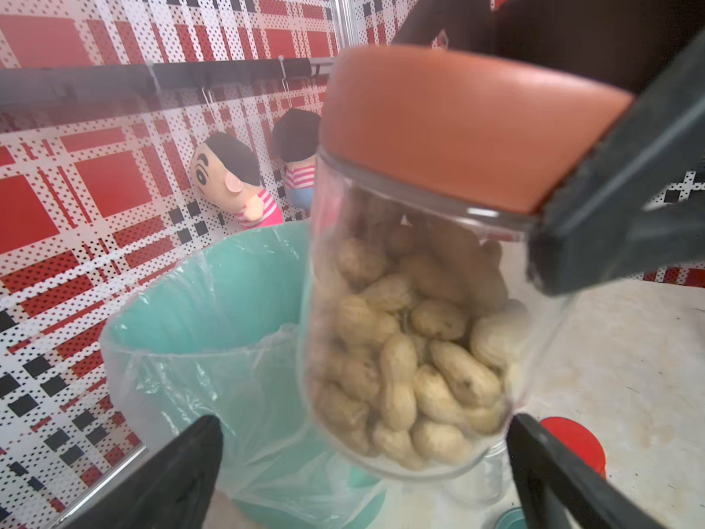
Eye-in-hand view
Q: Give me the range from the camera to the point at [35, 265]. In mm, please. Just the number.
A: 377
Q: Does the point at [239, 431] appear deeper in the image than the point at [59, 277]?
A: No.
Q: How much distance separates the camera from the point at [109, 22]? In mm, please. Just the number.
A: 391
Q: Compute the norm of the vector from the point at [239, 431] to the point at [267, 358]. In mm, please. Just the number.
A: 55
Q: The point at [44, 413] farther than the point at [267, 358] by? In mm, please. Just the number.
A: 228
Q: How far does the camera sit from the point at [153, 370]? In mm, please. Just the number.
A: 197
